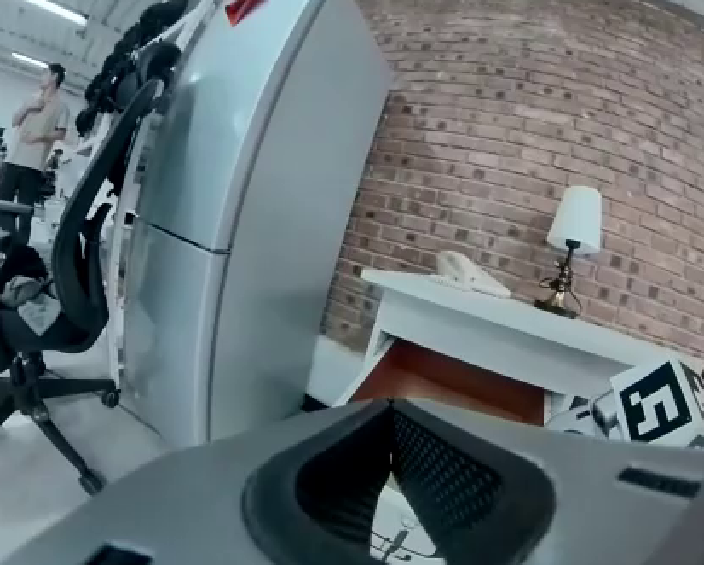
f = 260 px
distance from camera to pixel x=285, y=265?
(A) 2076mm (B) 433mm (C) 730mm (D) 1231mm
C
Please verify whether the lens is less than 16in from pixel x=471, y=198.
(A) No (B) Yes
A
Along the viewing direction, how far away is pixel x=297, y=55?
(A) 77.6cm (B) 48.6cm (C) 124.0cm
B
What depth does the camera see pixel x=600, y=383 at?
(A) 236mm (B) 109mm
A
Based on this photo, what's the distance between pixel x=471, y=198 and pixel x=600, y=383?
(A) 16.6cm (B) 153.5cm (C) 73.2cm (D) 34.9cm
C
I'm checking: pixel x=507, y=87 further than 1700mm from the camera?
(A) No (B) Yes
A
